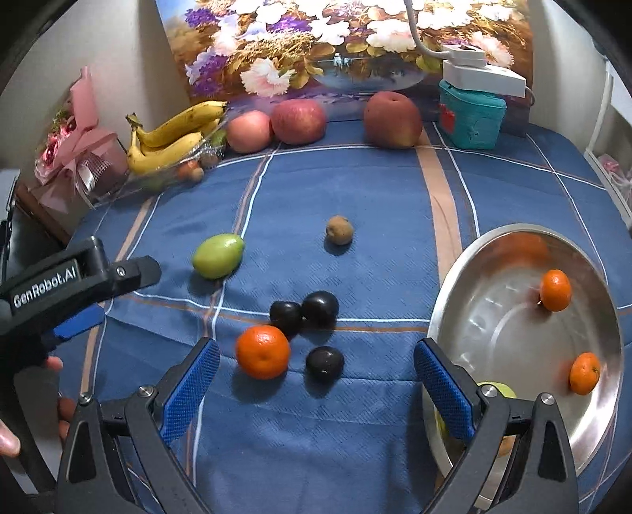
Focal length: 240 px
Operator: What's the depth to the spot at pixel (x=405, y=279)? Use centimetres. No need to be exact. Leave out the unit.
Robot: 19
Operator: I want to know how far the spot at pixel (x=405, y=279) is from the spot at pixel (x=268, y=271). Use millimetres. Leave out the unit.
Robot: 120
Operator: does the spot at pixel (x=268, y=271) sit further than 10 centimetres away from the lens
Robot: yes
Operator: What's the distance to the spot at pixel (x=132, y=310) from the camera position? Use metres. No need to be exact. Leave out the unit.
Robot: 0.23
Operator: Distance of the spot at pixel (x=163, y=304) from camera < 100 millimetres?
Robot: no
